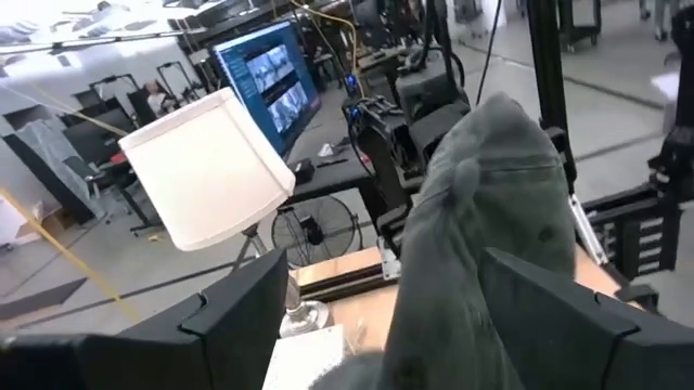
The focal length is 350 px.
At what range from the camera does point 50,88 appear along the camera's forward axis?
473.6 centimetres

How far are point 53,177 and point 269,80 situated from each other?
5.54 m

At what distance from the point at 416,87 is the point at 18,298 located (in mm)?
5489

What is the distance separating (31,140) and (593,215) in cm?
651.1

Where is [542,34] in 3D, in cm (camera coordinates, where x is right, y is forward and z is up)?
(36.4, 65.6, 31.1)

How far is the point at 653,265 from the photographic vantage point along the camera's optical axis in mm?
852

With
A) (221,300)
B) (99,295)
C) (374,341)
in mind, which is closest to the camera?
(221,300)

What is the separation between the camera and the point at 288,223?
2.29 m

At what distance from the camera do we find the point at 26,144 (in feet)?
16.00

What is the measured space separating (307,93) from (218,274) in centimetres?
206.8

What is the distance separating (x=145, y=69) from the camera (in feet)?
16.23

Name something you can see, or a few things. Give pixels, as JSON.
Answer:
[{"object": "hat", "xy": [488, 217]}]

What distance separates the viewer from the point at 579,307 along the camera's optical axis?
2.67 inches

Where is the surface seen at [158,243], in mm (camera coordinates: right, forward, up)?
(-2230, 4074, -519)

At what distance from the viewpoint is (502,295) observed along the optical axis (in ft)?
0.30

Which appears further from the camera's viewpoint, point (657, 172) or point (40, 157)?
point (40, 157)

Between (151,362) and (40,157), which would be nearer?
(151,362)

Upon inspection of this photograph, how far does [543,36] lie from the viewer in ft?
2.16
